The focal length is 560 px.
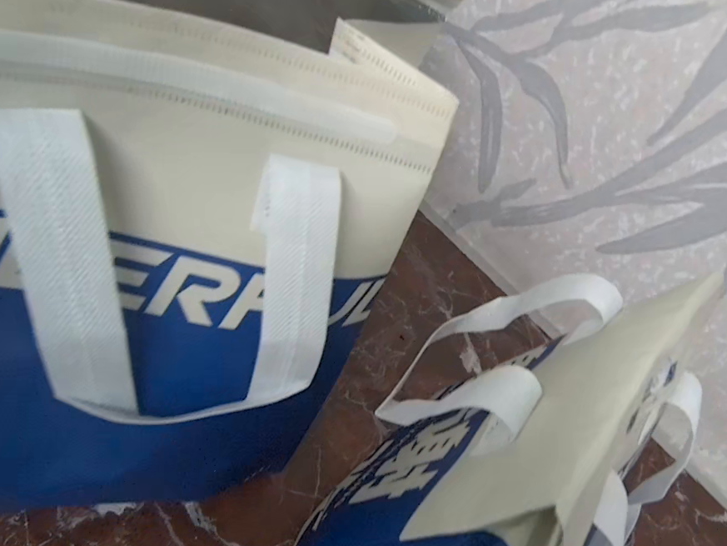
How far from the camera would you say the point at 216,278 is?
237mm

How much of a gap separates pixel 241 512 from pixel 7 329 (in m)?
0.192

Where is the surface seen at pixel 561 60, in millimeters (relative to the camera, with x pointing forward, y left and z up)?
(489, -181, 179)

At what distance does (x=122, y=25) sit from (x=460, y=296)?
0.416 m

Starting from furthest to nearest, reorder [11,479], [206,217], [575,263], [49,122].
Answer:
[575,263] → [11,479] → [206,217] → [49,122]

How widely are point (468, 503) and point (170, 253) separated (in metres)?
0.139

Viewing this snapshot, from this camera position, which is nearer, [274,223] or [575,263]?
[274,223]

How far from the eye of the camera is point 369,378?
0.467 meters

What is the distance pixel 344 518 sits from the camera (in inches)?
10.67

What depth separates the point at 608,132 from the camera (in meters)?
0.490

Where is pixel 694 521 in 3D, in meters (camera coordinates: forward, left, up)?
(0.516, -0.343, -0.241)

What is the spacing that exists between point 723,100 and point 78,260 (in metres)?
0.462

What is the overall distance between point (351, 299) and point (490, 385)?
0.078 m

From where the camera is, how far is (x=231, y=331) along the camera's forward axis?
0.817ft

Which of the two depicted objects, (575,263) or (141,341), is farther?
(575,263)

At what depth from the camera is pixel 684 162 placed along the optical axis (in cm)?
46.1

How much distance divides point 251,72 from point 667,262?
46.1 cm

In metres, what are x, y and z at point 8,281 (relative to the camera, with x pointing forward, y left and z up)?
(0.236, 0.124, -0.004)

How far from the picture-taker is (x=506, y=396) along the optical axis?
0.697 feet

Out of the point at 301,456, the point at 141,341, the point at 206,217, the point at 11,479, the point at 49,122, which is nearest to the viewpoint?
the point at 49,122

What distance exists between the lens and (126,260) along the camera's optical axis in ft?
0.747

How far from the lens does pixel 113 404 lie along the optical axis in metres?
0.251
